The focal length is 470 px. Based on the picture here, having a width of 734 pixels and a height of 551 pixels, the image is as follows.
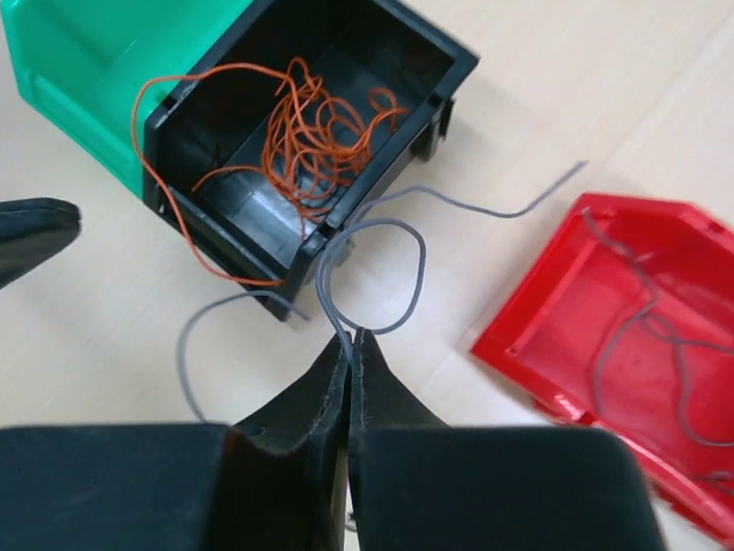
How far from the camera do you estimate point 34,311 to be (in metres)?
0.322

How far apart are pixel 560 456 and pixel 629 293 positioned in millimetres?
300

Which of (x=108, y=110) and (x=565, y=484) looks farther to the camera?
(x=108, y=110)

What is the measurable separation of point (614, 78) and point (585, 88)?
0.81 inches

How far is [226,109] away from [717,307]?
1.018 feet

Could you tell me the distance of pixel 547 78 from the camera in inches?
12.49

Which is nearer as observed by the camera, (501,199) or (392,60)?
(392,60)

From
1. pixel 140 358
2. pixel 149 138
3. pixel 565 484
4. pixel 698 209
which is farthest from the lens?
pixel 140 358

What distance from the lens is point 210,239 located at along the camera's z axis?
0.266 m

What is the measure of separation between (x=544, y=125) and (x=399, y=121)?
9.8 cm

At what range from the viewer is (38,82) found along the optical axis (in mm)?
290

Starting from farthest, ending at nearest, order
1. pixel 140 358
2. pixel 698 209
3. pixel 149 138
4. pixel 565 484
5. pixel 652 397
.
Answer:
pixel 140 358
pixel 652 397
pixel 149 138
pixel 698 209
pixel 565 484

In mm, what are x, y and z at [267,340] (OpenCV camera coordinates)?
(-64, 42, 307)

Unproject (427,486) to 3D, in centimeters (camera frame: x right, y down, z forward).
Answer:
(0.4, 1.4, 3.1)

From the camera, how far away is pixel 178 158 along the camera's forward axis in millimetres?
278

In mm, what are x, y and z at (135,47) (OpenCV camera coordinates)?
(-164, -162, 333)

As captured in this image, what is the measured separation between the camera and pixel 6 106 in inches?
13.59

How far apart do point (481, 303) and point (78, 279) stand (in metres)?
0.272

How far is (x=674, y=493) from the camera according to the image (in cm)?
20.7

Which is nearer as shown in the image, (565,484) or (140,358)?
(565,484)

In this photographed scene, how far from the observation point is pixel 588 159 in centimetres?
30.7

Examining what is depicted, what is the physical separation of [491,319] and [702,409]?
0.136 m

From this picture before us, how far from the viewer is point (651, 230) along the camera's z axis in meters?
0.250
